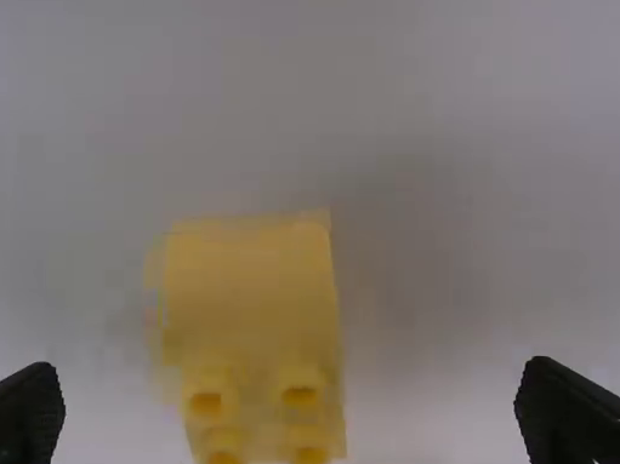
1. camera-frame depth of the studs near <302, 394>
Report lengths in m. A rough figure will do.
0.09 m
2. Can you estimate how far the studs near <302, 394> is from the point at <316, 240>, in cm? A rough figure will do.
3 cm
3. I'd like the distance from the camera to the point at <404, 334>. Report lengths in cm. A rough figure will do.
11 cm
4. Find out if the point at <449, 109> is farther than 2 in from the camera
yes
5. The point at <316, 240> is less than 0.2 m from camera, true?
yes
